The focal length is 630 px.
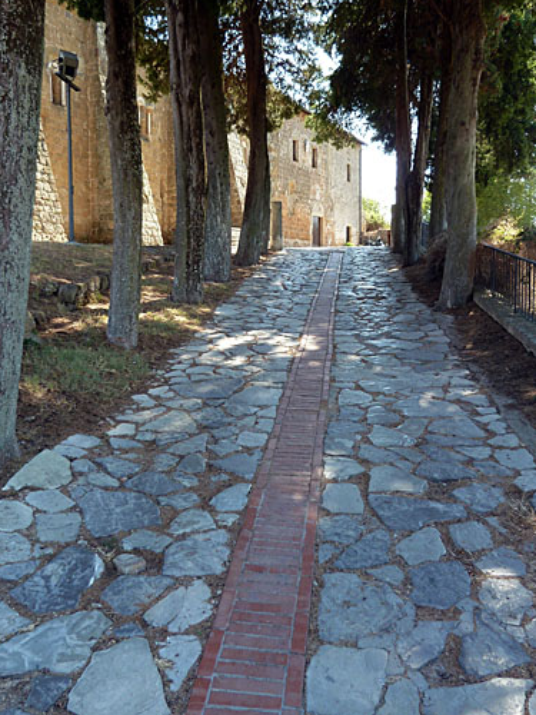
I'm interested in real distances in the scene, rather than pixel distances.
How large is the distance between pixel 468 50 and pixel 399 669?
8.43m

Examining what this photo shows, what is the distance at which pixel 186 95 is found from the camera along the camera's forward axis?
9.14m

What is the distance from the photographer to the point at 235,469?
14.5 ft

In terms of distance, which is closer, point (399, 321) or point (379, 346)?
point (379, 346)

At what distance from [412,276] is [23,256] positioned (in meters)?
10.1

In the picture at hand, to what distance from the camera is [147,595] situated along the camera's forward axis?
10.1ft

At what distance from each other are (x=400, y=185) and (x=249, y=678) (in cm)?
1600

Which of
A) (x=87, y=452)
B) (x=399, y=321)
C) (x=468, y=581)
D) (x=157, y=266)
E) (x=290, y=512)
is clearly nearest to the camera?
(x=468, y=581)

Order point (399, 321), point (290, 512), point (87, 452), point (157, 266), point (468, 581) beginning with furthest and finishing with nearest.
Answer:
point (157, 266)
point (399, 321)
point (87, 452)
point (290, 512)
point (468, 581)

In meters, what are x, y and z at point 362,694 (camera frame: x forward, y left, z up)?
(2.46, -0.36, -1.29)

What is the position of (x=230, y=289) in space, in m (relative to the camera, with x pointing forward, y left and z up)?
(12.06, 0.71, 1.31)

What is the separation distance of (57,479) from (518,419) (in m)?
3.59

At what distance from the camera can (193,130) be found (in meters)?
9.29

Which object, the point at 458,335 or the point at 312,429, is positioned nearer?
the point at 312,429

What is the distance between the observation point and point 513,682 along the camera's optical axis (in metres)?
2.49

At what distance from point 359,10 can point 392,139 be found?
6208 millimetres

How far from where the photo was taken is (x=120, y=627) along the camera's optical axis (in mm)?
2872

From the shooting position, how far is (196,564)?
3330 millimetres

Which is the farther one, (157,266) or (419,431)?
(157,266)

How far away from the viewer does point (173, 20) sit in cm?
903

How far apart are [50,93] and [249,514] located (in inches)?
627

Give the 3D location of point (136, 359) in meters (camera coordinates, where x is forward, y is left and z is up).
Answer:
(6.86, 1.43, -0.02)

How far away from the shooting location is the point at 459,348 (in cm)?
753
